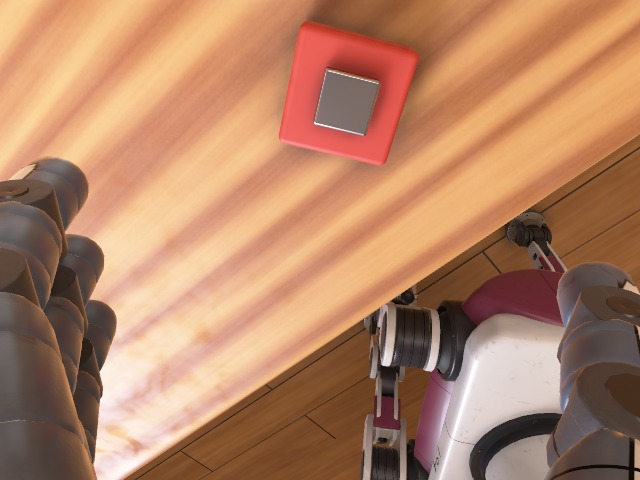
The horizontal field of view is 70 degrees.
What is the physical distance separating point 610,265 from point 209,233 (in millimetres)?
267

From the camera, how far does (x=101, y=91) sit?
292 millimetres

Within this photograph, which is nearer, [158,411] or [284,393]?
[158,411]

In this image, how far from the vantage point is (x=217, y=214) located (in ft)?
1.091

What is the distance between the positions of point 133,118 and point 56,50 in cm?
5.7

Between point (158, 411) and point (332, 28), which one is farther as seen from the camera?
point (158, 411)

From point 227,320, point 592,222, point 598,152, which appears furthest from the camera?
point 592,222

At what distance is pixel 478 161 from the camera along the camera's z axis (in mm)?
310

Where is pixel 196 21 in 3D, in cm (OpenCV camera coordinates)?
(-7.3, -12.9, 27.1)

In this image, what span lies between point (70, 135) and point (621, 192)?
46.38 inches

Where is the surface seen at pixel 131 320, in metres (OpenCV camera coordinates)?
(-0.157, 0.067, 0.381)

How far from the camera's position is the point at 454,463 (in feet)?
2.362

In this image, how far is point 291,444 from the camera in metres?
1.545

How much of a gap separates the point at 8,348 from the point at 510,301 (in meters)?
0.668

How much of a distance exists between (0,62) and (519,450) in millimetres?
721

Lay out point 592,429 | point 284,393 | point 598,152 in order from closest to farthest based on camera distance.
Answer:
point 592,429 < point 598,152 < point 284,393

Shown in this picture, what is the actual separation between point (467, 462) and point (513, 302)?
0.272 m

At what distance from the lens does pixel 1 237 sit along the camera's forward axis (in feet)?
0.265

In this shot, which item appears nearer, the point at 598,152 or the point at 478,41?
the point at 478,41

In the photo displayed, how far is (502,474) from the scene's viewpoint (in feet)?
2.103

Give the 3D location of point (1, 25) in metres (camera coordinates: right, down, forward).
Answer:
(-0.191, -0.128, 0.274)

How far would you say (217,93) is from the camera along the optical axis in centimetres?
29.1

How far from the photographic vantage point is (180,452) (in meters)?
1.576
